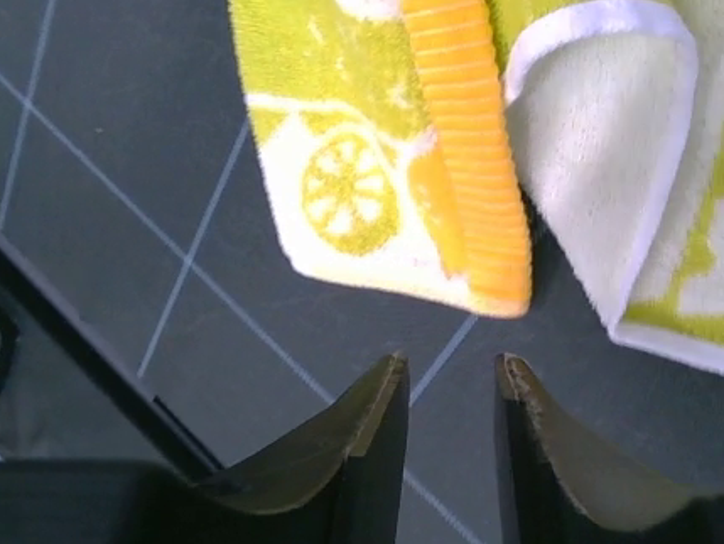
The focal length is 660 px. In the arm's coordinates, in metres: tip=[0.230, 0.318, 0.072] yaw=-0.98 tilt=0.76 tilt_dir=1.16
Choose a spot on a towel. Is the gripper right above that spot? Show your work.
Towel: pixel (691, 66)
Going straight down, the gripper lands at: (536, 311)
Error right in the image ≈ 0.044 m
Error up in the image ≈ 0.067 m
Image right, in the arm's axes = (cos(yaw), sin(yaw)) = (cos(-0.98), sin(-0.98)) = (0.557, -0.830)
Image up, in the arm's axes = (-sin(yaw), cos(yaw)) = (0.830, 0.557)
Move = error right · image right + error up · image up = 0.044 · (0.557, -0.830) + 0.067 · (0.830, 0.557) = (0.080, 0.001) m
Goal = tip + move = (0.230, 0.318) + (0.080, 0.001) = (0.310, 0.319) m
Length of the move = √(0.080² + 0.001²) = 0.080 m
Lined up (within 0.02 m)? 0.080 ≥ 0.02, so no
